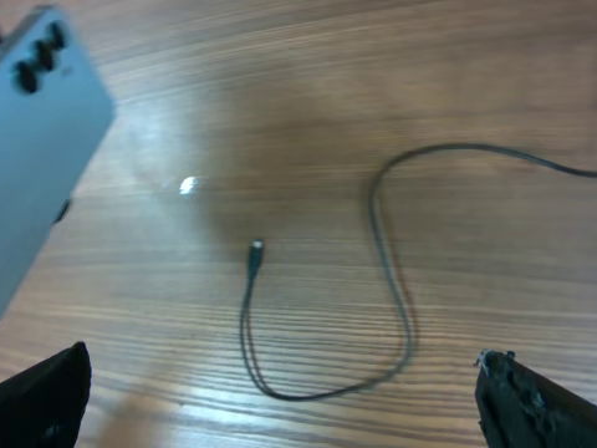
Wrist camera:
From the viewpoint of this shot, is the surface at (x=269, y=202) under 0.16 m away?
Answer: no
Between the surface at (x=478, y=85) and the surface at (x=269, y=202), what's the distance? Round it. Reply in plain English.
Answer: 0.22 m or so.
Q: distance between the surface at (x=567, y=120) and the surface at (x=199, y=151)? Round it. Reply in plain English.
Answer: 0.34 m
Tell me if the surface at (x=199, y=151) is nearer to the camera than 0.3 m.
Answer: no
How far apart, point to point, are the surface at (x=35, y=240) and the surface at (x=555, y=283)? Round it. Reply in plain English.
Answer: Roughly 0.38 m.
